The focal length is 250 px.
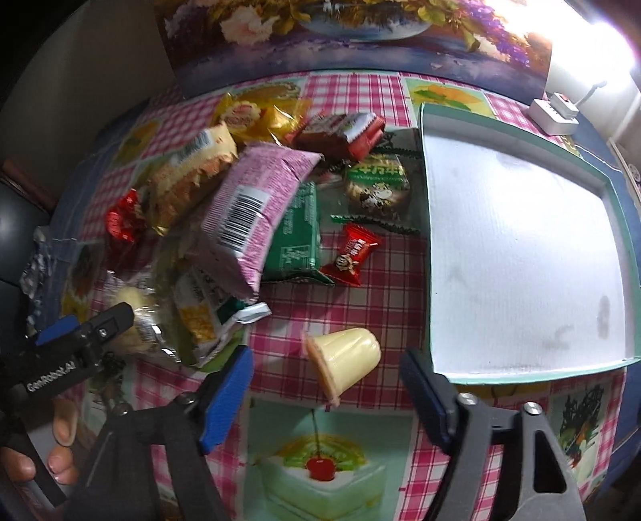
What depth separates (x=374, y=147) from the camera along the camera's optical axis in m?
0.174

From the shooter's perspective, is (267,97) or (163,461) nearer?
(163,461)

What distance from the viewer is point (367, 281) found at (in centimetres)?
16.6

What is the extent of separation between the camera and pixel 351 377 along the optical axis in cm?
12.1

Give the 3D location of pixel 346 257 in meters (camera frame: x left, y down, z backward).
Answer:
(-0.014, -0.016, -0.154)

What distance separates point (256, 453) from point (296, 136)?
257 millimetres

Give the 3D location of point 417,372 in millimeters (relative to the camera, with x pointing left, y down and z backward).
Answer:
(-36, 35, -87)

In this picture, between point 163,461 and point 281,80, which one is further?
point 281,80

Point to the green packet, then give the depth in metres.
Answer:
[299,237], 0.154 metres

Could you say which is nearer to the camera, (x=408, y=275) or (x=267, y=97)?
(x=408, y=275)

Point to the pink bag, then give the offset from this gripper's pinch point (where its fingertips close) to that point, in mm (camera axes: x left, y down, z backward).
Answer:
[257,213], offset (38, -74, 1)

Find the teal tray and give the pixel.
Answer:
(427,249)

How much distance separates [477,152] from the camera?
18.0cm

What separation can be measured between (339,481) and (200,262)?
0.174m

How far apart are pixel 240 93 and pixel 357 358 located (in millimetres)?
358

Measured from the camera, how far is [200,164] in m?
0.153

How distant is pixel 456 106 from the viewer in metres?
0.204

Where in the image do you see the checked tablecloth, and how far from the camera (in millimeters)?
[361, 305], 162 millimeters

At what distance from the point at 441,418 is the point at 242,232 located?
0.124m

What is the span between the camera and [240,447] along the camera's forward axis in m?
0.144

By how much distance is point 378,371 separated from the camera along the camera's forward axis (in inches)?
5.89

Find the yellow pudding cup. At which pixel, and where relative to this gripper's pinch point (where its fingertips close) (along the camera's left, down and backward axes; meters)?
(343,361), offset (-0.009, 0.004, 0.009)
